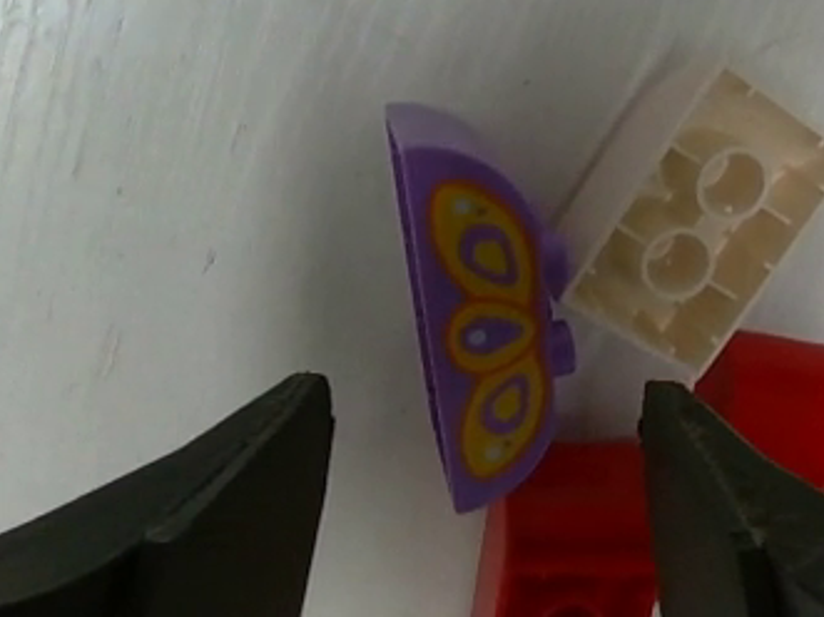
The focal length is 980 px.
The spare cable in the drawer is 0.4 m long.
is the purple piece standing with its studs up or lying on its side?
It's lying on its side with the printed face up.

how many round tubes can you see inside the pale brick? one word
two

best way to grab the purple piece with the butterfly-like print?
grip across its flat and curved edges

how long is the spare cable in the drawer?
0.4 m

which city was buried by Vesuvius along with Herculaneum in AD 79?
Pompeii

